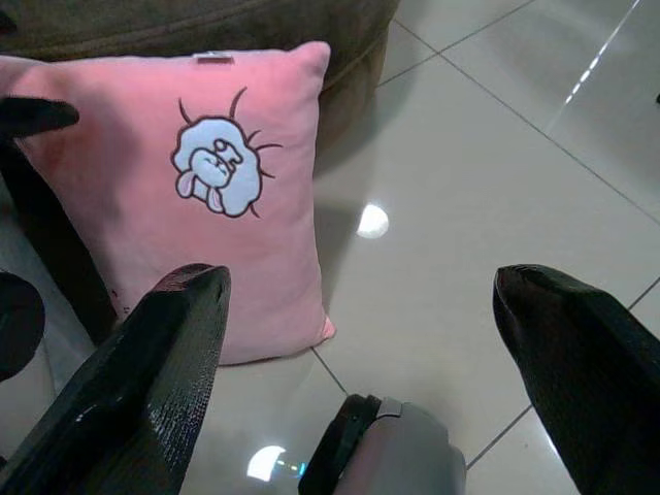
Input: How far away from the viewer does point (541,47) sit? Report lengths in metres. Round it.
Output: About 0.86 metres
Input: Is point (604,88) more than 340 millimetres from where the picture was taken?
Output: Yep
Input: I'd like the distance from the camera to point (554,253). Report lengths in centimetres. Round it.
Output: About 64 centimetres
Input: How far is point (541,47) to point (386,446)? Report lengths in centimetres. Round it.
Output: About 90 centimetres
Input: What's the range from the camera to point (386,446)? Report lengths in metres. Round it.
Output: About 0.25 metres
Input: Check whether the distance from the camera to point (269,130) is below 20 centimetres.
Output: Nope
